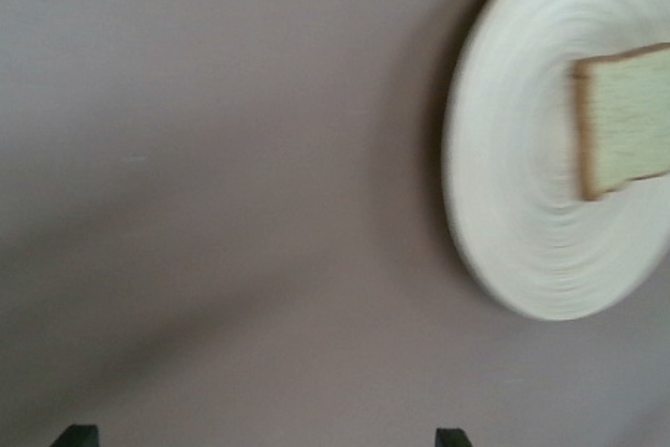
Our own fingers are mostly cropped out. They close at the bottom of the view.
**What vertical jog, in the end effector's frame, puts the fingertips in line with the bread seen at (650, 104)? Answer in a sentence.**
In the eye-in-hand camera, the up/down gap between the gripper's aim and the bread seen at (650, 104) is 13.3 cm up.

**Could you tell me how far to the left or right the bread seen at (650, 104) is from the fingers? Answer in a sentence.**
The TCP must translate sideways to align with the bread seen at (650, 104), by 29.0 cm to the right.

**From the fingertips, how far forward (along the gripper axis) is the bread seen at (650, 104)? Answer in a sentence.**
The approach-axis offset between the TCP and the bread seen at (650, 104) is 30.7 cm.

